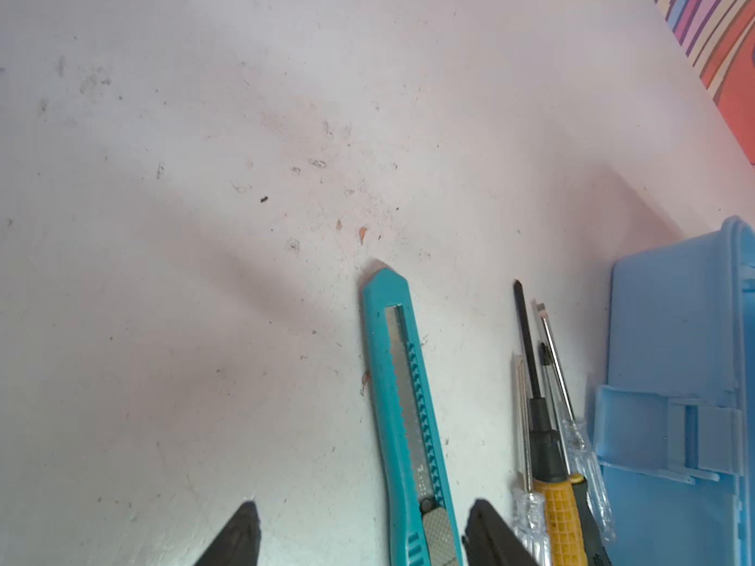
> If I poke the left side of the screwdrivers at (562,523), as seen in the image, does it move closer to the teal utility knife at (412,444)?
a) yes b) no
b
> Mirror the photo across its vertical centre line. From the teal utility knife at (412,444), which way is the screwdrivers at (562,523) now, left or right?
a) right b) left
b
